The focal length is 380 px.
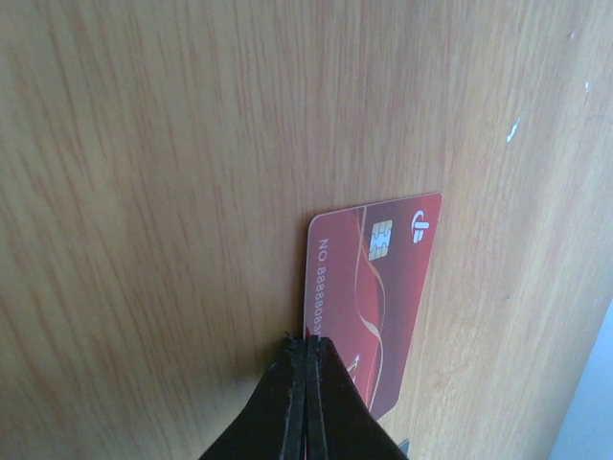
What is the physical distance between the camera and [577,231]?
0.730ft

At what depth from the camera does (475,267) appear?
0.492 ft

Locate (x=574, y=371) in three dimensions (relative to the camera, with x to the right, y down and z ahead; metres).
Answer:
(0.283, 0.150, 0.387)

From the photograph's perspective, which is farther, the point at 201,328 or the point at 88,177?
the point at 201,328

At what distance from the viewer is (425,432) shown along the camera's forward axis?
0.580 feet

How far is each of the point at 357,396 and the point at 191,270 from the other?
38 mm

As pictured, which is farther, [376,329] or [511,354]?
[511,354]

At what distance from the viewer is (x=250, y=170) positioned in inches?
2.80

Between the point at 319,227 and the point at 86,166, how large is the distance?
1.91 inches

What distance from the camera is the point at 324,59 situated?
7.3 centimetres

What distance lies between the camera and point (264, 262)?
81mm

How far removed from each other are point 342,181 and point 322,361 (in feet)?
0.132

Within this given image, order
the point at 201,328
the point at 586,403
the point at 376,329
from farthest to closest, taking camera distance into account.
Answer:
the point at 586,403 → the point at 376,329 → the point at 201,328

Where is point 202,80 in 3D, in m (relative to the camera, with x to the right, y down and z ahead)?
(-0.016, -0.024, 0.060)

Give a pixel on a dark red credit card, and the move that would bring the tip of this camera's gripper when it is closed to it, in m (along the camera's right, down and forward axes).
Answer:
(383,278), offset (0.023, -0.019, 0.014)

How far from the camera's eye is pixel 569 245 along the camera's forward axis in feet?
0.729

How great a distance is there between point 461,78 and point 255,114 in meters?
0.066

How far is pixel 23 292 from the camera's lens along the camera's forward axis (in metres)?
0.054
